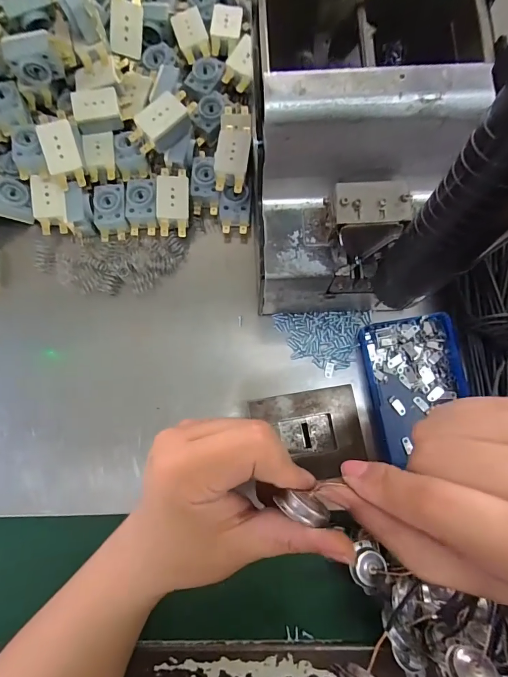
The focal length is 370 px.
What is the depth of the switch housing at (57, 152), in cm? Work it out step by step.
Edge pixels: (60, 119), (80, 186)
True span: about 5.8 cm
Span in pixels = sqrt((80 - 60)^2 + (186 - 119)^2) = 70 px
Depth = focal length * true span / span in pixels = 370 * 5.8 / 70 = 30.7 cm
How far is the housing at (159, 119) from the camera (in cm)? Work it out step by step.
Edge pixels: (144, 139), (185, 106)
True span: about 4.4 cm
Span in pixels = sqrt((185 - 144)^2 + (139 - 106)^2) = 53 px
Depth = focal length * true span / span in pixels = 370 * 4.4 / 53 = 30.7 cm
